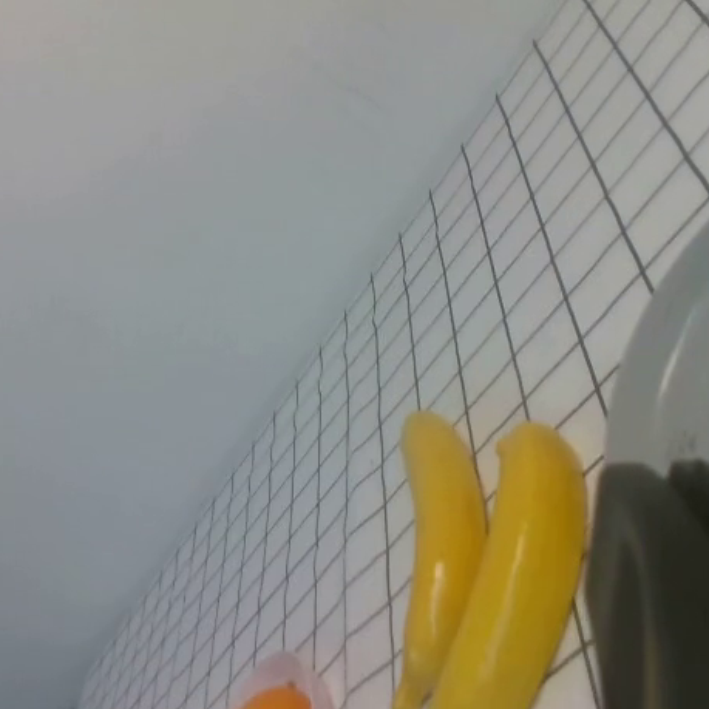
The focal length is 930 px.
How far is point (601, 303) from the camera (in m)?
0.50
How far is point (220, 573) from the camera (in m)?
0.93
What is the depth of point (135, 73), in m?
0.73
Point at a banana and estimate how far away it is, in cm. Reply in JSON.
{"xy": [502, 651], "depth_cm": 40.8}
